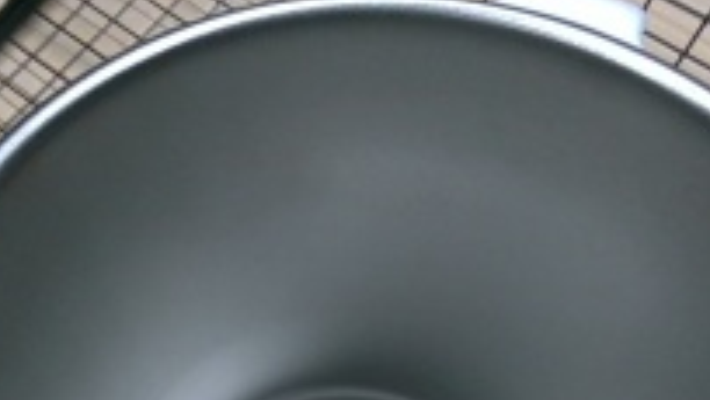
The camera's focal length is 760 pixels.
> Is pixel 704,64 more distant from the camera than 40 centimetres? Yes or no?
no
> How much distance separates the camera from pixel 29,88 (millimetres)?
Depth: 244 millimetres.
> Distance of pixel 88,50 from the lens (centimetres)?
24.8 centimetres, roughly.
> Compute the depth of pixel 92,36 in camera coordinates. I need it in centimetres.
Maybe 25.2 centimetres.
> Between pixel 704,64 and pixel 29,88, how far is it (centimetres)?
I'd say 21.2 centimetres.
